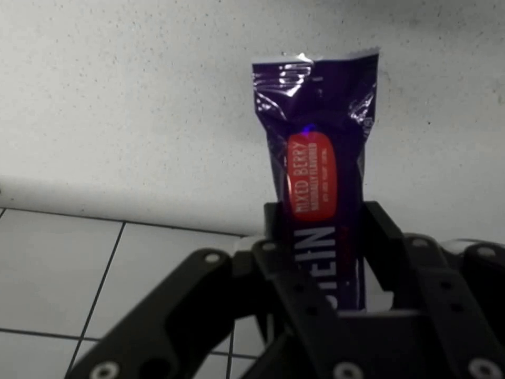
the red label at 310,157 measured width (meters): 0.02
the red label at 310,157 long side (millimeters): 35
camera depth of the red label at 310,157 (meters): 0.15
